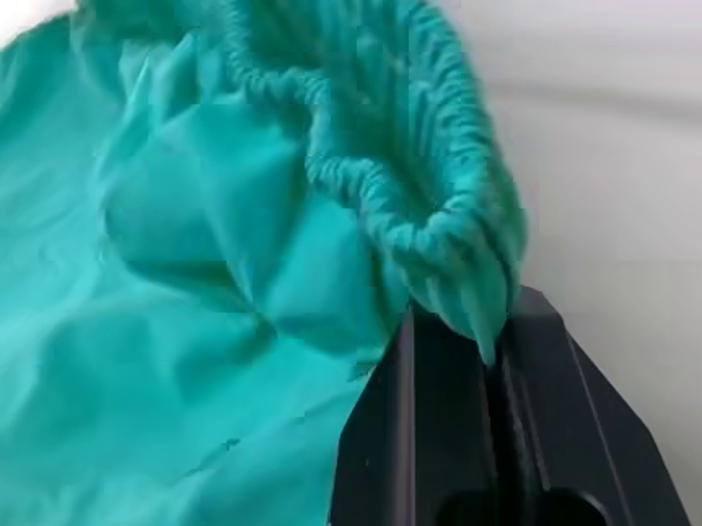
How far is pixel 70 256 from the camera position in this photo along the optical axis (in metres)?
0.186

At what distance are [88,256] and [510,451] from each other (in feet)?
0.477

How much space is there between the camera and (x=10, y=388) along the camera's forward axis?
152mm

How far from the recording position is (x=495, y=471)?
6.0 centimetres

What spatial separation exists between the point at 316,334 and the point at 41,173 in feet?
0.496

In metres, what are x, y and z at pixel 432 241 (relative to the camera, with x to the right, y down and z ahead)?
(0.009, -0.002, 0.067)

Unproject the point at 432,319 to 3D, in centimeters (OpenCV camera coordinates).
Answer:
(0.9, 0.6, 7.1)

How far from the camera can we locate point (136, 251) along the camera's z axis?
0.148 meters

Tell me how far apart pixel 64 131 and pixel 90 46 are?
3.1 centimetres

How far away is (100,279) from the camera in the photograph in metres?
0.165

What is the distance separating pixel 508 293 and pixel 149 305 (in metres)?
0.096

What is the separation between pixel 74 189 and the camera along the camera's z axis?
0.206 m

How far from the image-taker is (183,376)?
5.06 inches

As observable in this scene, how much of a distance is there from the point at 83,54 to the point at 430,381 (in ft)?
0.681

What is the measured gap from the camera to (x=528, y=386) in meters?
0.064

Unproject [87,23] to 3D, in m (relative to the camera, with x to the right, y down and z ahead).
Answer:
(-0.090, -0.082, 0.224)

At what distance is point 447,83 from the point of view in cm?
7.2

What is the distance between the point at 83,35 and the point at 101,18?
11 mm
